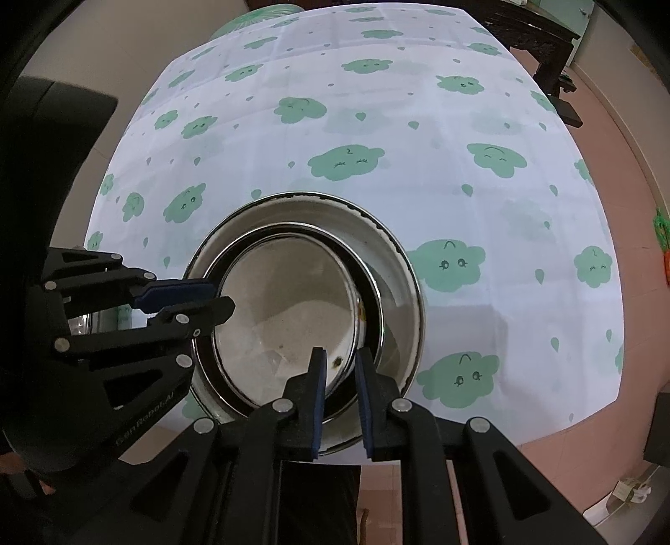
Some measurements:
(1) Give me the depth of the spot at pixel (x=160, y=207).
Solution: 25.9cm
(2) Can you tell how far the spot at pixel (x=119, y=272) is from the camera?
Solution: 10.3cm
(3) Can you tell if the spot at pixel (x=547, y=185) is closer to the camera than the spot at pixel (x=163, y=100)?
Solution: Yes
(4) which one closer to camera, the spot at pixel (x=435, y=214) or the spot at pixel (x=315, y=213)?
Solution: The spot at pixel (x=315, y=213)
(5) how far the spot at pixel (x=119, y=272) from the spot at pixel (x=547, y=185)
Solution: 36.5cm
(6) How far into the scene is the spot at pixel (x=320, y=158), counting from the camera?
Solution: 23.1cm
